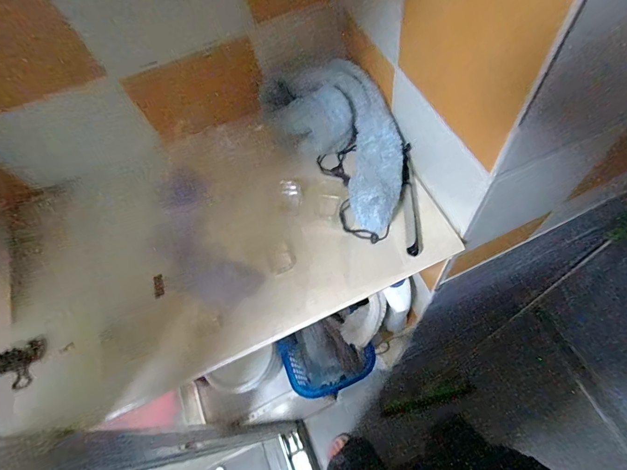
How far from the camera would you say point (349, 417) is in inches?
49.11

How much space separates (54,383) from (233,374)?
0.277 metres

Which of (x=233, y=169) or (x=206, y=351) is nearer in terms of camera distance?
(x=206, y=351)

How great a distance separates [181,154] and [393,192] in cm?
25.1

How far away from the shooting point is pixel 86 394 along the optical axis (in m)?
0.372

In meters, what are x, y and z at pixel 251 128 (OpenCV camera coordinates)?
(-0.072, -0.126, 0.425)

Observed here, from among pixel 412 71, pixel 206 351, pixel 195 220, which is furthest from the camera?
pixel 195 220

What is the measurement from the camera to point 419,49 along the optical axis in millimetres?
289

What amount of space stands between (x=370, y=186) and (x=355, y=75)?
0.140 meters

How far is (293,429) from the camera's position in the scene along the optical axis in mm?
1189

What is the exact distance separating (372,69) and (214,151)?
0.682 ft

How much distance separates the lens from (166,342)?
350 mm

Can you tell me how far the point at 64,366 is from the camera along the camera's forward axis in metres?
0.367

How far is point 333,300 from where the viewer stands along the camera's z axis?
0.345 meters

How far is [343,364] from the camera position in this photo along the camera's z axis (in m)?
0.639

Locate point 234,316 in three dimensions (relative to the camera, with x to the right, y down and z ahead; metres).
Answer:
(-0.076, 0.080, 0.351)

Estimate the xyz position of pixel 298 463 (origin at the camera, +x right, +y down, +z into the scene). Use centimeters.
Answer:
(-4.6, 74.3, 115.4)

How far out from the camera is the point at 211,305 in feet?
1.183

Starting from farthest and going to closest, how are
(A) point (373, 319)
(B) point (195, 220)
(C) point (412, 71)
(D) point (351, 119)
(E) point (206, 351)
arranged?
(A) point (373, 319) > (B) point (195, 220) > (D) point (351, 119) > (E) point (206, 351) > (C) point (412, 71)

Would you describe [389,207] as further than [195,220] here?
No

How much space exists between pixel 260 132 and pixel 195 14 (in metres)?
0.131

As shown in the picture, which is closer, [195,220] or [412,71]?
[412,71]

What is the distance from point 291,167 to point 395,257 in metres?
0.167
